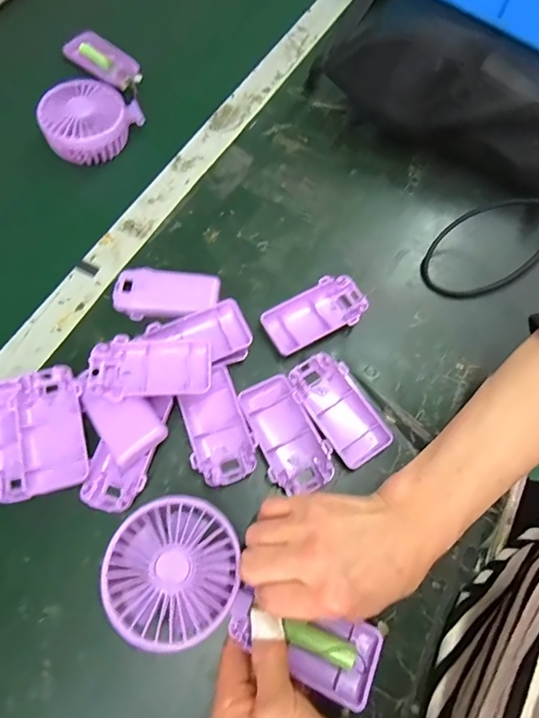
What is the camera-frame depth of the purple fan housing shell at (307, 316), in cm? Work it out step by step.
Edges: (272, 343), (360, 290)
Actual size across the view ≈ 9.3 cm
Size in pixels = √((360 − 272)² + (343 − 290)²) = 103 px
Focal length ≈ 440 px
Depth = focal length × actual size ÷ size in pixels = 440 × 9.3 ÷ 103 = 39.7 cm
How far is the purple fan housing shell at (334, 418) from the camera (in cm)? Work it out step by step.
Edges: (306, 359), (373, 457)
Actual size across the view ≈ 9.8 cm
Size in pixels = √((373 − 306)² + (457 − 359)²) = 119 px
Depth = focal length × actual size ÷ size in pixels = 440 × 9.8 ÷ 119 = 36.2 cm
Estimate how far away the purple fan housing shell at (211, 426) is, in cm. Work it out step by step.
Edges: (212, 368), (250, 473)
Actual size across the view ≈ 9.1 cm
Size in pixels = √((250 − 212)² + (473 − 368)²) = 112 px
Depth = focal length × actual size ÷ size in pixels = 440 × 9.1 ÷ 112 = 35.8 cm
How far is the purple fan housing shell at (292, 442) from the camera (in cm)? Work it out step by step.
Edges: (259, 382), (313, 491)
Actual size across the view ≈ 9.8 cm
Size in pixels = √((313 − 259)² + (491 − 382)²) = 122 px
Depth = focal length × actual size ÷ size in pixels = 440 × 9.8 ÷ 122 = 35.3 cm
